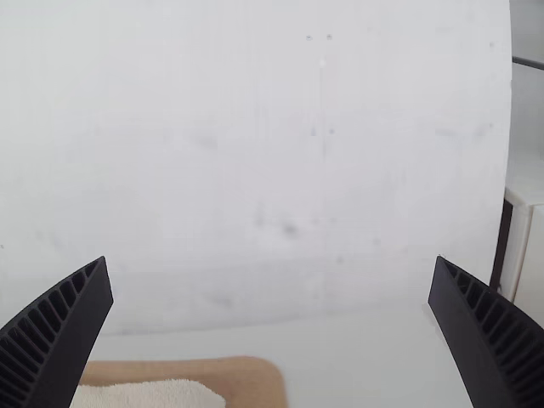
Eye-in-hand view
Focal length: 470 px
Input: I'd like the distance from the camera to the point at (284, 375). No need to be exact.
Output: 44 centimetres
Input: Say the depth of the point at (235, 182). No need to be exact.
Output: 74 centimetres
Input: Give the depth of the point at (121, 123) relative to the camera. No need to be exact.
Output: 67 centimetres
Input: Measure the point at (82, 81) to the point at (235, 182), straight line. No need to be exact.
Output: 30 centimetres
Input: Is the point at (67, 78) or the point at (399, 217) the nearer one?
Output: the point at (67, 78)
